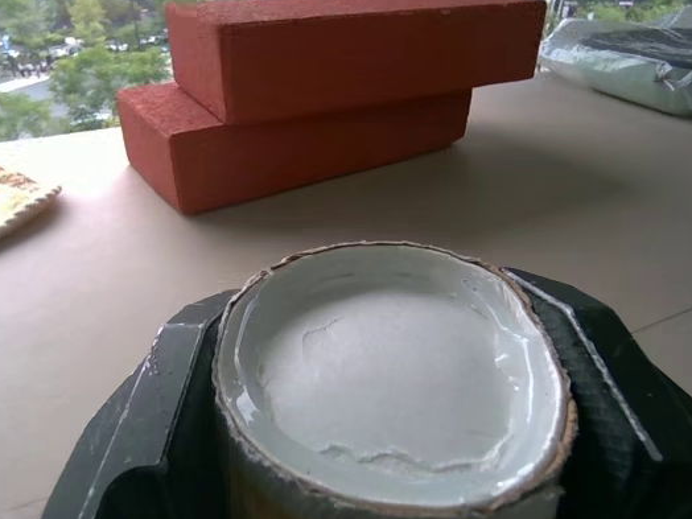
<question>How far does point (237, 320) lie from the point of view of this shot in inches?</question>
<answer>2.9 inches</answer>
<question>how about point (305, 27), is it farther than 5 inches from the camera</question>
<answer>Yes</answer>
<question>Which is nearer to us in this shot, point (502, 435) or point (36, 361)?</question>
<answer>Point (502, 435)</answer>
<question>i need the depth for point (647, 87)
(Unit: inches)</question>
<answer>19.3 inches</answer>
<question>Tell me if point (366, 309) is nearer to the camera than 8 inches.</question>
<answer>Yes</answer>
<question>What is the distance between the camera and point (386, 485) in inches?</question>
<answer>2.2 inches</answer>
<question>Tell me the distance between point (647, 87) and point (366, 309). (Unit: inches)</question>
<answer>20.5 inches</answer>
